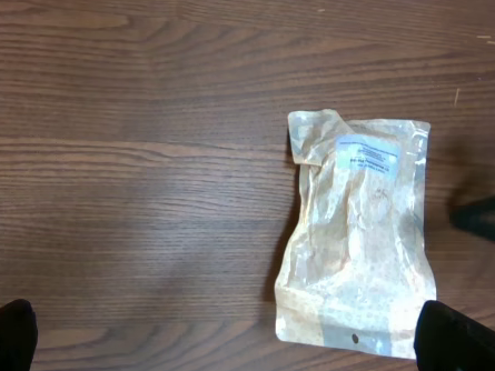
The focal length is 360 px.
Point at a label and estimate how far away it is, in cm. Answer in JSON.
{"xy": [365, 152], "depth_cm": 33.2}
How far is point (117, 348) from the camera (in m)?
0.305
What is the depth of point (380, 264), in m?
0.312
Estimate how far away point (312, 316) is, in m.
0.306
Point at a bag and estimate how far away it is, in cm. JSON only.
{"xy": [355, 284], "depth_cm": 30.9}
